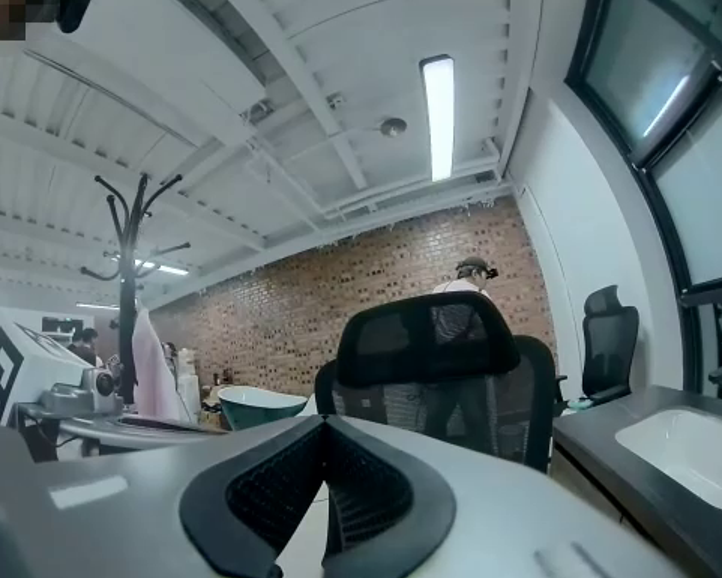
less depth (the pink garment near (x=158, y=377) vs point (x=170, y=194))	the pink garment near (x=158, y=377)
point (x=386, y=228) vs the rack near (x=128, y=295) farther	point (x=386, y=228)
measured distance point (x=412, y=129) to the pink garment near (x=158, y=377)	2.50 m
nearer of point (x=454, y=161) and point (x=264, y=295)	point (x=454, y=161)
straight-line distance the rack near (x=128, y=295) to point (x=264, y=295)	2.80 m
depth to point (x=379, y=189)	2.35 m
